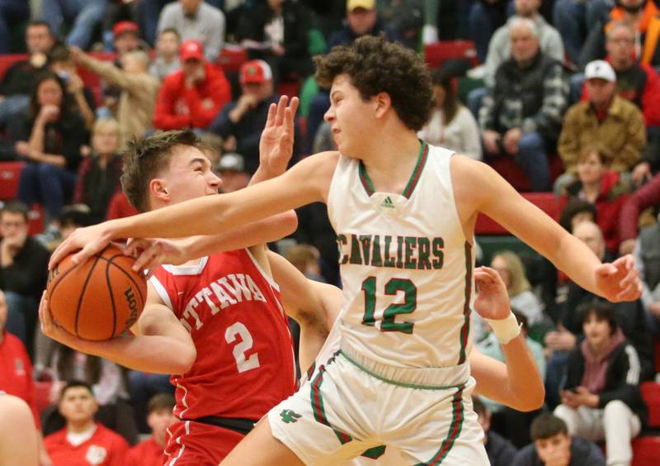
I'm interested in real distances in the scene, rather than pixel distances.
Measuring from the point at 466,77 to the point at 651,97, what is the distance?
2.32 meters

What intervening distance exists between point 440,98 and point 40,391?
4382mm

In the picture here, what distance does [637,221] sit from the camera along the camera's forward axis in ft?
32.6

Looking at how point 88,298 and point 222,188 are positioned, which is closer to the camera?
point 88,298

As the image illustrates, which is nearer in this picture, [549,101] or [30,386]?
[30,386]

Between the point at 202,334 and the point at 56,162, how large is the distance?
26.8ft

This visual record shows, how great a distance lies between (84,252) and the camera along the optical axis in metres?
4.21

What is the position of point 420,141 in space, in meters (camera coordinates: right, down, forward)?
(0.34, -0.34, 4.46)

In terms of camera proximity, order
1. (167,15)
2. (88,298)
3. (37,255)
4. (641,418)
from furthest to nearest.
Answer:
(167,15), (37,255), (641,418), (88,298)

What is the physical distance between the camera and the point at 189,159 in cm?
491

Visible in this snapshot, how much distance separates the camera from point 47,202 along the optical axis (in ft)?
40.4

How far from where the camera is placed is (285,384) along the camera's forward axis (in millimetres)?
4832

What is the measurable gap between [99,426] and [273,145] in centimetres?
469

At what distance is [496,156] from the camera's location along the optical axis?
37.4 ft

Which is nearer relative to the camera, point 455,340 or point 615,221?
point 455,340

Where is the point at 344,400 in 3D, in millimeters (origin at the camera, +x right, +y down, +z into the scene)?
(52, 604, 4324)

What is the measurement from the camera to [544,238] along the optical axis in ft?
13.8

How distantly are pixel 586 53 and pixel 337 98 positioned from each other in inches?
314

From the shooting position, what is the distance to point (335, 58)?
439cm

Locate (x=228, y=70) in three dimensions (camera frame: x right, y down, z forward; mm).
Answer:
(-1175, -1870, 13789)

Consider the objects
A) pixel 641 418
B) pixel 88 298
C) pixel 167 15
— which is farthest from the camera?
pixel 167 15

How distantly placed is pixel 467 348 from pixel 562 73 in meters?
7.32

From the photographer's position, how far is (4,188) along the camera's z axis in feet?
41.7
